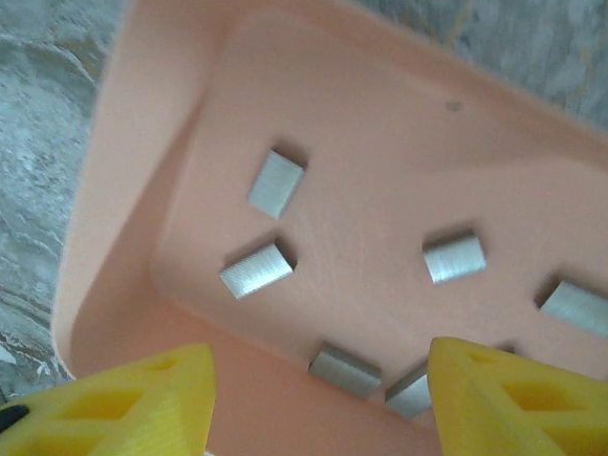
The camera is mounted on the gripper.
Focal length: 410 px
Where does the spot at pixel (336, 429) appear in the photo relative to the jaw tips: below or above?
Below.

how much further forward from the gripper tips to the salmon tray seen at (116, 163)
About 0.034 meters.

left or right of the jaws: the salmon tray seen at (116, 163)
Left.

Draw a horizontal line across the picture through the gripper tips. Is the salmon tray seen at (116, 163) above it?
Yes.

